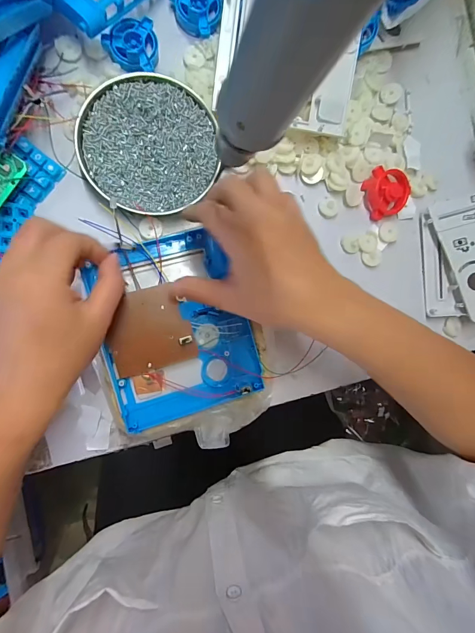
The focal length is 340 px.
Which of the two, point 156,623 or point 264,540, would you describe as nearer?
point 156,623

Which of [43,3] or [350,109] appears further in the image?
[350,109]

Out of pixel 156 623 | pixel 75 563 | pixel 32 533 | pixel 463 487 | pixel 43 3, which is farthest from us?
pixel 32 533

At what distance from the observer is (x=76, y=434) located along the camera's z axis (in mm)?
332

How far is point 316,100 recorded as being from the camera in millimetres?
355

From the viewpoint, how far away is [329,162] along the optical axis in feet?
1.223

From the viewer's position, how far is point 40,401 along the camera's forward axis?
0.747ft

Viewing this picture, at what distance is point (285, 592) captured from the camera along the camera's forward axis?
236 mm

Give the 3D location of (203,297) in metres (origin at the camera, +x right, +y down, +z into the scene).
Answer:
(-0.028, -0.016, 0.275)

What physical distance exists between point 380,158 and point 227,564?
0.432 m

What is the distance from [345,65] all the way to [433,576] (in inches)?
17.87

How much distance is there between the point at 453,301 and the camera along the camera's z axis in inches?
15.53

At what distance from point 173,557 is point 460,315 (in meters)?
0.386

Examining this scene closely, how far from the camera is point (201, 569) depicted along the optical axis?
262 millimetres

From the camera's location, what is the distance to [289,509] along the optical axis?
0.308 meters

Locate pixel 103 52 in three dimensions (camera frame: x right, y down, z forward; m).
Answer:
(-0.136, -0.268, 0.343)

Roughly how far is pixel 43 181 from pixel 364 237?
0.341m

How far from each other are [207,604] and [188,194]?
346mm

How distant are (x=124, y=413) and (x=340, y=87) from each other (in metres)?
0.391

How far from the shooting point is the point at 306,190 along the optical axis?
38.1 centimetres

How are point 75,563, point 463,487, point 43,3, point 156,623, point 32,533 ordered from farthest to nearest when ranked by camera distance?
point 32,533, point 75,563, point 43,3, point 463,487, point 156,623

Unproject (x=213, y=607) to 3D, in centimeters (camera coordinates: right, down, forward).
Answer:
(-1.7, 20.3, 23.5)

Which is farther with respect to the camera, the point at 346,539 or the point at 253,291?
the point at 346,539
